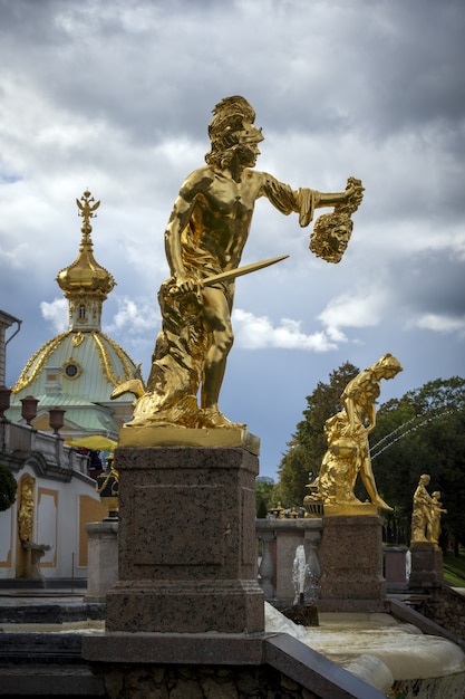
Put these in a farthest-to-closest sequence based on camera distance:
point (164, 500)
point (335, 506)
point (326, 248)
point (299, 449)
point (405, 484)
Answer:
point (299, 449)
point (405, 484)
point (335, 506)
point (326, 248)
point (164, 500)

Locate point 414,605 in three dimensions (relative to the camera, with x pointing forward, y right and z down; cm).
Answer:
(1998, 297, 418)

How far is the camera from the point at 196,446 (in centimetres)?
814

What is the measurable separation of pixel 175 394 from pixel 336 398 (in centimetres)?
5733

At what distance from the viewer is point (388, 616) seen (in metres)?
15.3

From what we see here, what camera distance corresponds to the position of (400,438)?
6075 cm

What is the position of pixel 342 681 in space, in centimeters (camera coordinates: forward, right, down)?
(738, 67, 200)

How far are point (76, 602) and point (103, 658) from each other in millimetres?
8028

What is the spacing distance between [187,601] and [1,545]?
36325 mm

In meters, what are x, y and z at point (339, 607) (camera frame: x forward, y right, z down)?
(15.59, 1.37, 3.29)

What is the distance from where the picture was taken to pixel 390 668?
358 inches

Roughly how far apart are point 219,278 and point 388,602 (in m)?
8.11

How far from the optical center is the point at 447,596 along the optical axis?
22.5 meters

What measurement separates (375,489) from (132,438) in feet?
30.1

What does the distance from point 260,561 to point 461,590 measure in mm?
10182

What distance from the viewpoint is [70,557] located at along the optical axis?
50125mm

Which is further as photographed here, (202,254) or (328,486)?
(328,486)

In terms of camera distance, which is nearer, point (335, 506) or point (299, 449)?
point (335, 506)

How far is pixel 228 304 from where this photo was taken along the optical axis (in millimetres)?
8883

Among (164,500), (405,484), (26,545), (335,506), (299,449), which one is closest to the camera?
(164,500)

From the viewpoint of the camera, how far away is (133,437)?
8242mm

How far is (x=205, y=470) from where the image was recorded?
26.5ft

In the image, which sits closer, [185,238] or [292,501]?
[185,238]
